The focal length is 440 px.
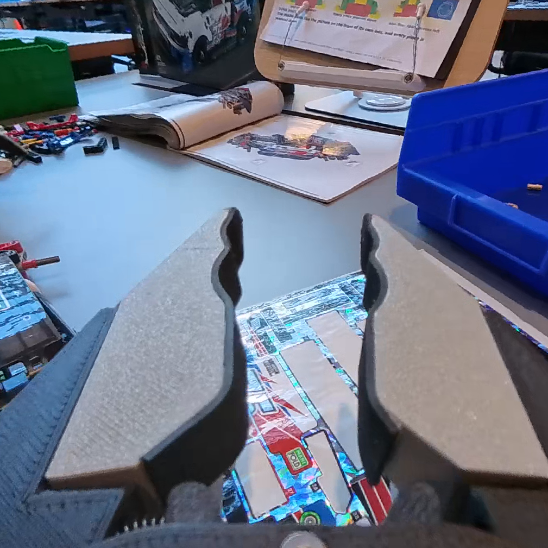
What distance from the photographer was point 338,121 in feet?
2.069

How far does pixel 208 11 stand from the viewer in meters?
0.782

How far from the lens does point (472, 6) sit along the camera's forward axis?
46.8 centimetres

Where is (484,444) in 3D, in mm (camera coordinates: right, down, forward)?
(33, 26, 66)

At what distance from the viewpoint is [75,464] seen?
0.067 meters

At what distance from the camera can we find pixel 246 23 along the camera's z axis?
71.8 cm

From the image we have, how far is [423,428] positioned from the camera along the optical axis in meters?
0.068

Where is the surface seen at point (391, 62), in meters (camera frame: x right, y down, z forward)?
(0.147, -0.258, 0.516)

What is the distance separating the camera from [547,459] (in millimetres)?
63

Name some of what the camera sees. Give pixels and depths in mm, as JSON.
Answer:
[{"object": "set box", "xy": [198, 4], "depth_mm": 793}, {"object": "shiny sticker sheet", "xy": [299, 376], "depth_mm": 236}]

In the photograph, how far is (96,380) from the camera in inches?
3.13
